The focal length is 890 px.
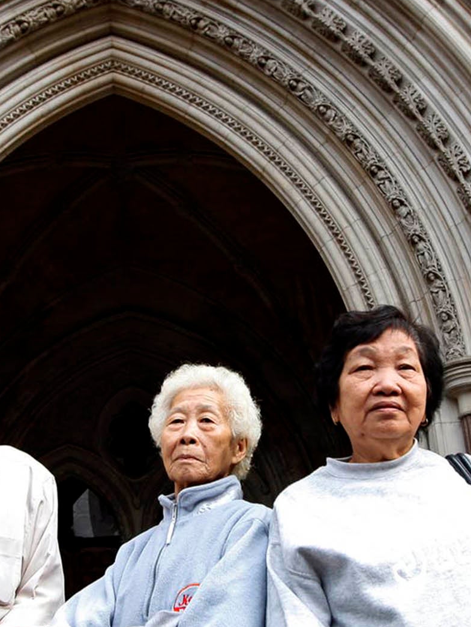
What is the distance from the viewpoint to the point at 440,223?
6.53 m

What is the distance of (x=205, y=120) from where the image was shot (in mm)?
7163

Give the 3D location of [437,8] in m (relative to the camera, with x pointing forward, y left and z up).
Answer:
(6.57, -1.40, 2.12)

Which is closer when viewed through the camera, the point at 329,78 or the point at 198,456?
the point at 198,456

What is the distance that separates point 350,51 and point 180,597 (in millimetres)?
5922

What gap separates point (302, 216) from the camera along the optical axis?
22.5 ft

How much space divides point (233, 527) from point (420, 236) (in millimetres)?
5190

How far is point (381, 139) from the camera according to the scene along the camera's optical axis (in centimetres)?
680

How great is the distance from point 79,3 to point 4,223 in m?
4.26

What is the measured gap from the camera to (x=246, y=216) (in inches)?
440

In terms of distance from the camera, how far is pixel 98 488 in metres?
11.8

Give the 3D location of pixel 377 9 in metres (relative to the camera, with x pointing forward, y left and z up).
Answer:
(6.80, -1.02, 2.20)

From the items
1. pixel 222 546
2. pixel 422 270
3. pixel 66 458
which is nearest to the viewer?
pixel 222 546

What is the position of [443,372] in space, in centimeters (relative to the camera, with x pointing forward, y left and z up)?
(170, -39, -11)

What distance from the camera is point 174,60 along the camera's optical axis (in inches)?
288

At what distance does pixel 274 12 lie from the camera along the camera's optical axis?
711 centimetres

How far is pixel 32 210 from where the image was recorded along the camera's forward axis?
429 inches

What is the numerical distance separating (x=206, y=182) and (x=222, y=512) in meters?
9.57

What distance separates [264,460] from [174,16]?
6497mm

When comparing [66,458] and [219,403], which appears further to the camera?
[66,458]

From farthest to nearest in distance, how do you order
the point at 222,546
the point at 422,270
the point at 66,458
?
the point at 66,458, the point at 422,270, the point at 222,546

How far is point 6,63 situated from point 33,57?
8.7 inches

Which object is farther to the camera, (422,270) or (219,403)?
(422,270)
